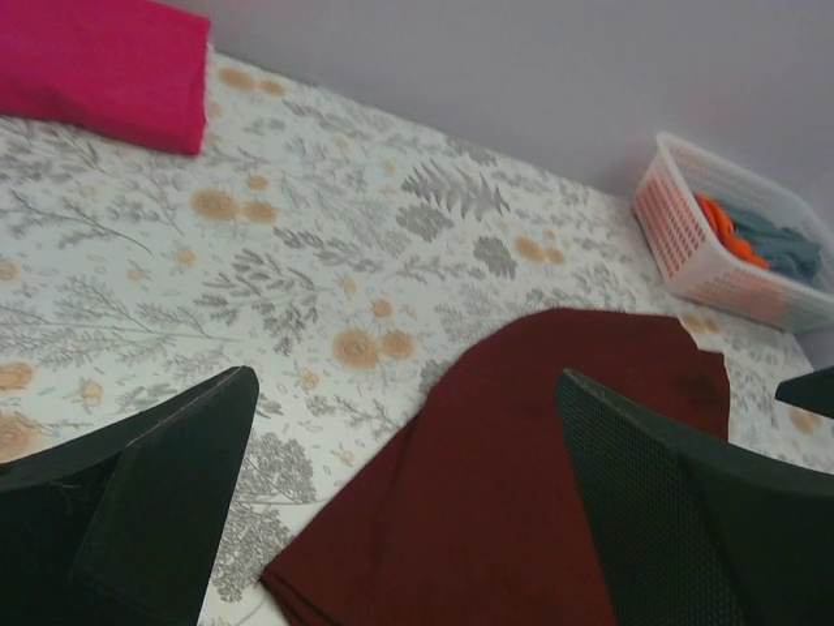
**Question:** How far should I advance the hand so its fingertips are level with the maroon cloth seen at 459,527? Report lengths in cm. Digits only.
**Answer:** 4.0

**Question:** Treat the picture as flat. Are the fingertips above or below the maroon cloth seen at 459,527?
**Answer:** above

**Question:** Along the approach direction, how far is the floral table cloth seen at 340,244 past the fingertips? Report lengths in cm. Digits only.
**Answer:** 28.5

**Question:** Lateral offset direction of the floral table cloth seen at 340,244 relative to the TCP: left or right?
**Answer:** left

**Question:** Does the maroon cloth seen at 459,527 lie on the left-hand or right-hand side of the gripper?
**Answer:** right

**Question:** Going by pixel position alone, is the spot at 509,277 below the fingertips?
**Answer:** no

